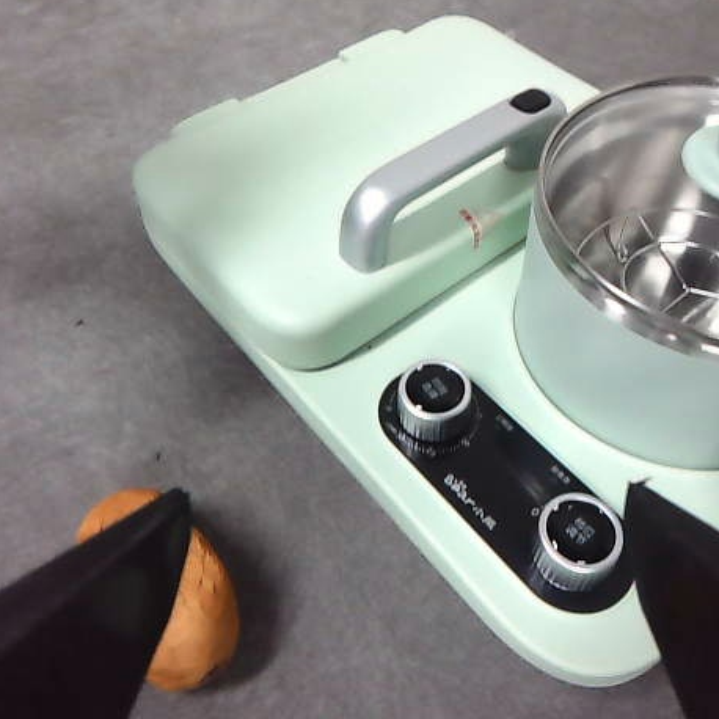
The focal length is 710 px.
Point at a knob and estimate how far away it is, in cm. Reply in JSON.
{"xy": [580, 537], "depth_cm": 27.8}
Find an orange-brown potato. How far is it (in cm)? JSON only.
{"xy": [197, 644], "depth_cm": 28.8}
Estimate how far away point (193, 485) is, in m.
0.371
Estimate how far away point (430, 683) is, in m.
0.315
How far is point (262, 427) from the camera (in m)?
0.392
